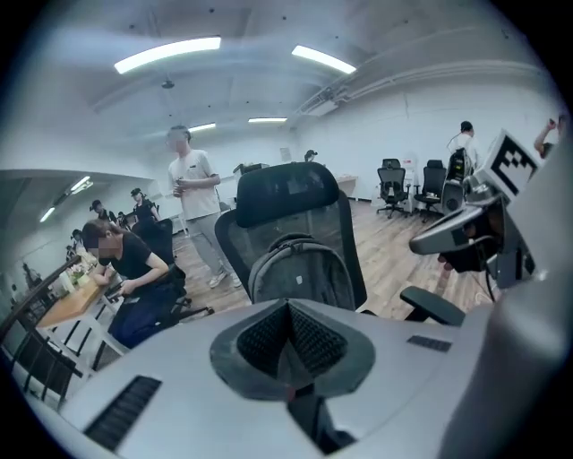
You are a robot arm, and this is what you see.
Give me the depth of the point at <180, 168>. I need it in mm. No need to be exact. About 1064 mm.
Is the bag near <300, 273> in excess of 200 mm from the lens? Yes
Using depth, how far is the bag near <300, 273> from the point at <358, 281> in mm? No need to be exact. Close to 340 mm.
Distance of the point at <341, 204> from camera < 300 mm? No
Say the depth of the point at <358, 281>. I need it in mm. No need to be exact. I'd estimate 539 mm.
Looking at this photo, what's the depth of the point at <281, 145> in mm? No need to be exact. That's 5087 mm.
Given the point at <225, 169> and the point at <365, 226>, return the one closer to the camera. It looks like the point at <365, 226> is nearer.
Is the point at <287, 290> at less than 600 mm from the camera? Yes
